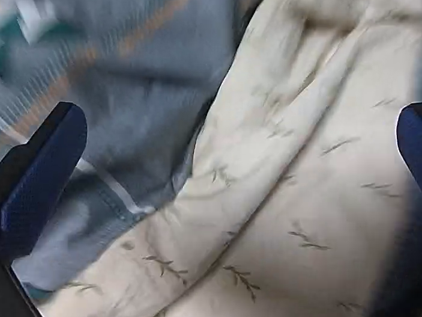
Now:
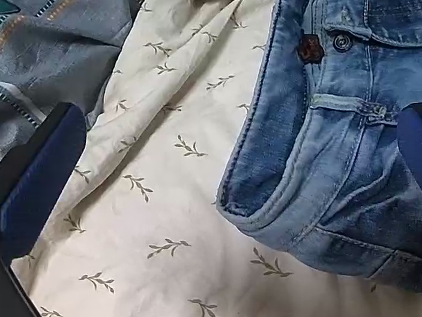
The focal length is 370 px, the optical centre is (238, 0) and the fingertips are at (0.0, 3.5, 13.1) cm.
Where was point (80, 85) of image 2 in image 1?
[168, 143]
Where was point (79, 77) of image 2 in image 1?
[168, 136]
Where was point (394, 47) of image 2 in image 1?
out of view
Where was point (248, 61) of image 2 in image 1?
[372, 123]
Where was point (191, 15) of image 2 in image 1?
[299, 47]
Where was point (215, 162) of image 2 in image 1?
[338, 257]
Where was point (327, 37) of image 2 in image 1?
out of view
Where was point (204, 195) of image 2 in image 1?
[324, 297]
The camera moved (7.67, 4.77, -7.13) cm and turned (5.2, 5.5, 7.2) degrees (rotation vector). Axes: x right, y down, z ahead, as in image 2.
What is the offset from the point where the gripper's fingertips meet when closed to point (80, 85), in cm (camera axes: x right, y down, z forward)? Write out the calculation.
Match in image 1: (168, 143)
Lens distortion: noticeable, but triangulation still works here
Corrected for the turn = (168, 143) rotated by (-5.2, -5.5, -7.2) degrees = (149, 197)
Parallax in y = 197 − 85 = 112 px
Pixels from centre = 197 − 0 = 197 px
Depth = (focal length × move down − pixels from centre × move ahead) ÷ parallax = (370 × 4.77 − 197 × (-7.13)) ÷ 112 = (1764.9 − (-1404.61)) ÷ 112 = 3169.51 ÷ 112 = 28.3 cm
Right of the camera ≈ -13.1 cm
Down from the camera ≈ 7.0 cm
Offset = (right, down, depth) − fingertips = (-13.1, 7.0, 28.3) − (0.0, 3.5, 13.1) = (-13.1, 3.5, 15.2) cm
If I closed now, would that point be between the fingertips? no
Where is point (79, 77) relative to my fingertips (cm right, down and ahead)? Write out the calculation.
Match in image 1: (168, 136)
Lens distortion: noticeable, but triangulation still works here
Corrected for the turn = (168, 136) rotated by (-5.2, -5.5, -7.2) degrees = (148, 190)
Parallax in y = 190 − 77 = 113 px
Pixels from centre = 190 − 0 = 190 px
Depth = (focal length × move down − pixels from centre × move ahead) ÷ parallax = (370 × 4.77 − 190 × (-7.13)) ÷ 113 = (1764.9 − (-1354.7)) ÷ 113 = 3119.6 ÷ 113 = 27.6 cm
Right of the camera ≈ -12.9 cm
Down from the camera ≈ 6.2 cm
Offset = (right, down, depth) − fingertips = (-12.9, 6.2, 27.6) − (0.0, 3.5, 13.1) = (-12.9, 2.7, 14.5) cm
If I closed now, would that point be between the fingertips? no
